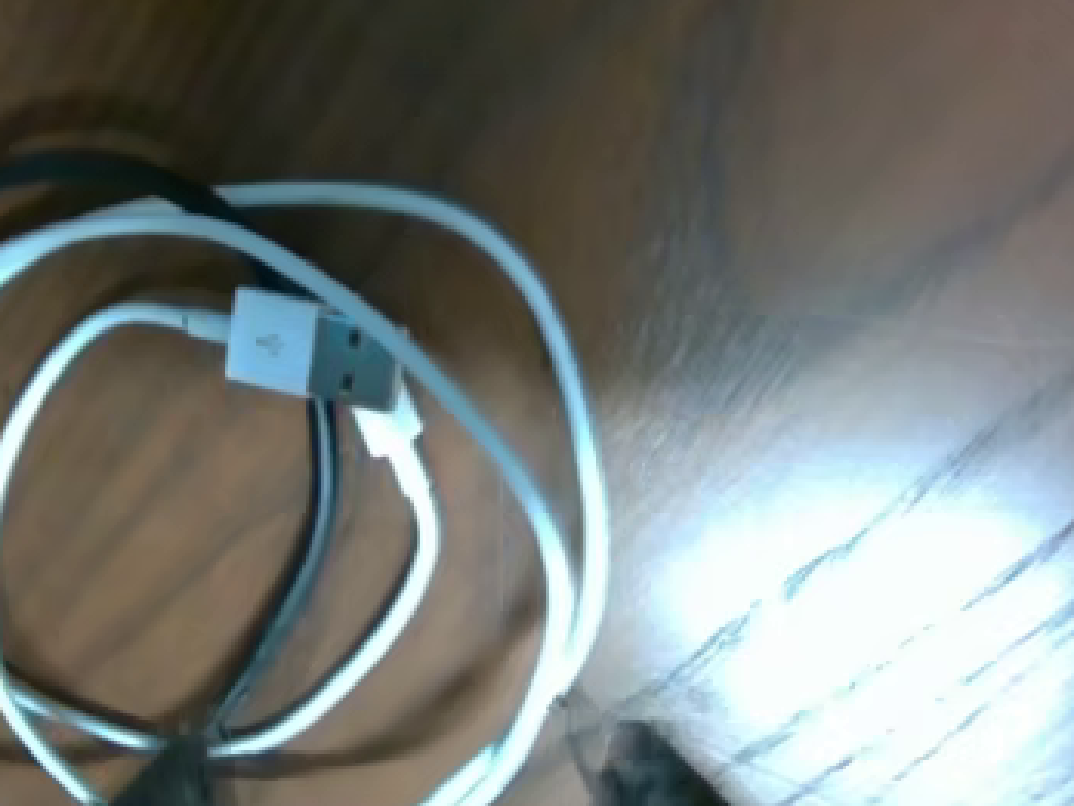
The plug at [303, 353]: how long? (Unit: millimetres) Return JSON.
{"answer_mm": 24}
Determine the physical width of the plug at [303, 353]. (Unit: millimetres) Return JSON.
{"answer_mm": 12}
How far is the plug at [303, 353] from me, looking through this camera? (Unit: millimetres) Return JSON.
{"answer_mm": 141}
